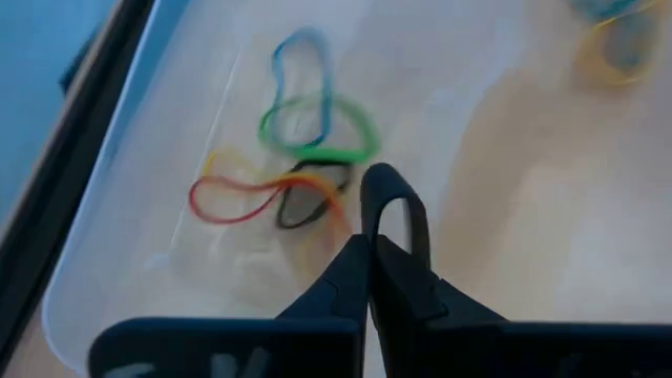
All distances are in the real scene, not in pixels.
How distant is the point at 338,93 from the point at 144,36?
119 mm

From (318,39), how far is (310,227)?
0.115 m

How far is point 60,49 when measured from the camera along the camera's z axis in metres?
0.195

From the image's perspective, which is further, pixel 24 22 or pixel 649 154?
pixel 649 154

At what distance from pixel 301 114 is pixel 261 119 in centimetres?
2.4

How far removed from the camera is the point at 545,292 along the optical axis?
216mm

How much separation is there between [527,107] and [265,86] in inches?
6.54

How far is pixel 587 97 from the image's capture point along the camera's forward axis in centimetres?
21.9

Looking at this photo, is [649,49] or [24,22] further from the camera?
[649,49]

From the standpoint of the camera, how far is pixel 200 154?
0.665 feet

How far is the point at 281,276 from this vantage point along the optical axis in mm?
206

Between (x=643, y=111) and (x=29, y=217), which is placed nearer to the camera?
(x=29, y=217)

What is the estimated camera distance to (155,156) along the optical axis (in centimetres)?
20.1

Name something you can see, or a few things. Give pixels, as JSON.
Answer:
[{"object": "black rubber band", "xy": [394, 205]}]

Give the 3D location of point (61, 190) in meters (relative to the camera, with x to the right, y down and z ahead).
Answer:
(-0.162, -0.002, 0.196)

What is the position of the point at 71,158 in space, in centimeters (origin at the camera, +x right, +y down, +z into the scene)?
(-15.6, -2.1, 19.6)

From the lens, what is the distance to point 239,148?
204 millimetres

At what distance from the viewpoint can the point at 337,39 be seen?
208mm
